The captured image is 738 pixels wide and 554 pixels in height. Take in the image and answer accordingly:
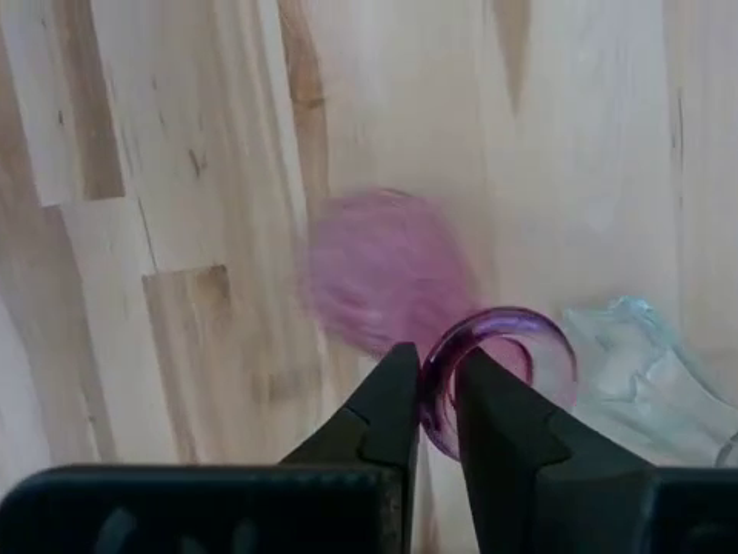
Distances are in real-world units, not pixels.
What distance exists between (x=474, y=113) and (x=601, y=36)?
69 millimetres

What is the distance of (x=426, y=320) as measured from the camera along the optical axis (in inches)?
9.74

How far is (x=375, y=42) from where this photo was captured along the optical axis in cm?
23.5

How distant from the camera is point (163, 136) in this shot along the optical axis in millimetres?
246

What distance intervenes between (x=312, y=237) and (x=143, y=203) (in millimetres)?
85

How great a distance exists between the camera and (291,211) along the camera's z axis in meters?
0.246

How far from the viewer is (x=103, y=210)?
0.252 meters

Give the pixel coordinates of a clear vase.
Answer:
(654, 383)

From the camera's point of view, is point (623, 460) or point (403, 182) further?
point (403, 182)

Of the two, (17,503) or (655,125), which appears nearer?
(17,503)

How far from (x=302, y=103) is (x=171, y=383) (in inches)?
6.11

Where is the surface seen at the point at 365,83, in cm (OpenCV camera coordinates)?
(-0.2, -9.2, 23.7)

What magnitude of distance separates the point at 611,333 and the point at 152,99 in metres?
0.248

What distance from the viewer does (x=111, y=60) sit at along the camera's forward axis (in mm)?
244

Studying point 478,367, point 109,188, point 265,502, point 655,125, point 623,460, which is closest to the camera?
point 265,502

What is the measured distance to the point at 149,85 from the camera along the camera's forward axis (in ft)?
0.801

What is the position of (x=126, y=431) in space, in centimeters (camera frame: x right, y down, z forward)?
(-12.6, 8.1, 26.4)

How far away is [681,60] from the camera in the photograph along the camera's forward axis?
22.6cm
